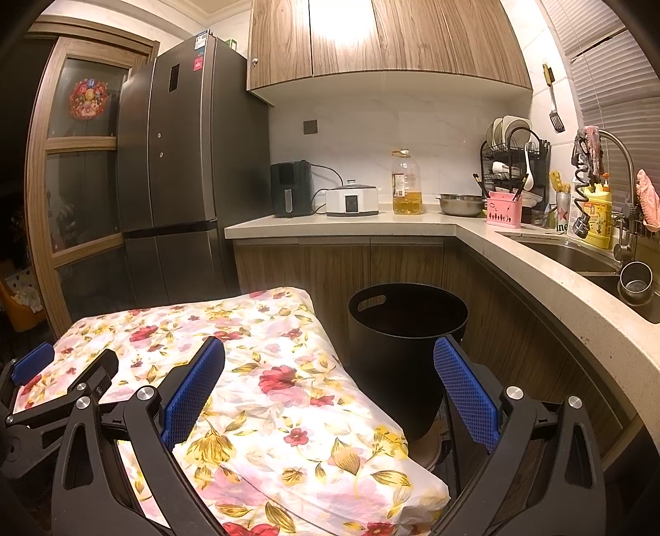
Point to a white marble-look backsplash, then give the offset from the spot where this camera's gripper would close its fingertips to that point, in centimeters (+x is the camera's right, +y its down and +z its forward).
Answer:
(371, 123), offset (25.1, -89.4, 117.6)

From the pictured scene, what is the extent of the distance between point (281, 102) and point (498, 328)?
5.266 feet

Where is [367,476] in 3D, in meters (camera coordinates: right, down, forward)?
(0.043, 0.225, 0.207)

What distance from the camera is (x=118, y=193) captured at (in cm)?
102.8

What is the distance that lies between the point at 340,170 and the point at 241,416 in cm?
139.2

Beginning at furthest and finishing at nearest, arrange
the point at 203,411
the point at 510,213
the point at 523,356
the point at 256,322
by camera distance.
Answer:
the point at 510,213, the point at 256,322, the point at 523,356, the point at 203,411

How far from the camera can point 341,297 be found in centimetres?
106.2

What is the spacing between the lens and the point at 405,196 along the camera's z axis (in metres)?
1.182

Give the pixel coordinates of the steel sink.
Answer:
(578, 256)

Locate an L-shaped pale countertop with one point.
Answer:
[371,224]

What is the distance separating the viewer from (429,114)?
121.0 cm

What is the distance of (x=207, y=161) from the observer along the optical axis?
2.953 feet

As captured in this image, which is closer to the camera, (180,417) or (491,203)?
(180,417)

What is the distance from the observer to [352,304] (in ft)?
1.577

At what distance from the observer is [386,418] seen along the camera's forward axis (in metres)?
0.302

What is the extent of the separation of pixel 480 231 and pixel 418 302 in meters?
0.366

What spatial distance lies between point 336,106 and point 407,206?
0.764 m

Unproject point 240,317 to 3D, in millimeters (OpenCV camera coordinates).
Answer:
(-214, 116, 586)

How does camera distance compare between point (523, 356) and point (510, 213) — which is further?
point (510, 213)

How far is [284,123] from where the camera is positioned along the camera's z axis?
140.1cm
